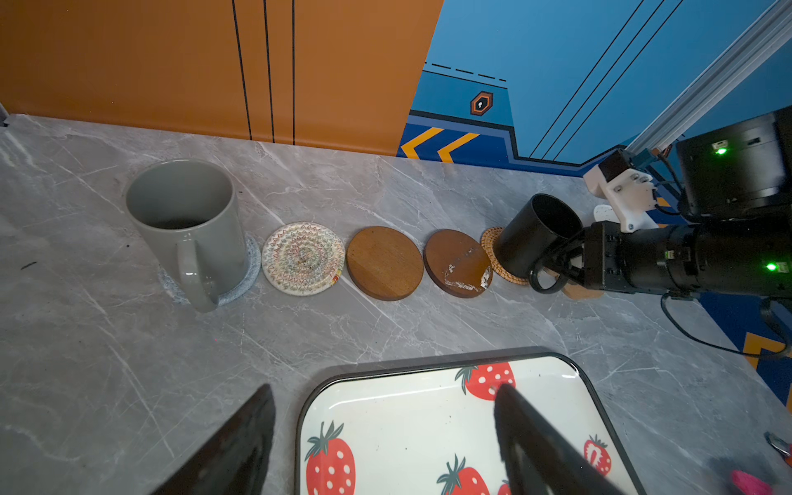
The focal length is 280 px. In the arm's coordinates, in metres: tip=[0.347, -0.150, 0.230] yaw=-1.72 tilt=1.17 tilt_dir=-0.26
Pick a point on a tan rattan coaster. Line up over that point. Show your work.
Tan rattan coaster: pixel (493, 248)
Where the gripper would land: (321, 456)
Error right in the image ≈ 0.242 m
Error up in the image ≈ 0.262 m
Image right, in the arm's axes = (cos(yaw), sin(yaw)) = (cos(-1.72), sin(-1.72)) = (-0.149, -0.989)
Image up, in the arm's axes = (-sin(yaw), cos(yaw)) = (0.989, -0.149)
Move = error right × image right + error up × image up = 0.242 × (-0.149, -0.989) + 0.262 × (0.989, -0.149) = (0.223, -0.278) m
New position = tip + move = (0.347, -0.150) + (0.223, -0.278) = (0.570, -0.428) m
Length of the move = √(0.223² + (-0.278)²) = 0.356 m
Lined up before moving (within 0.02 m)? 0.356 ≥ 0.02, so no
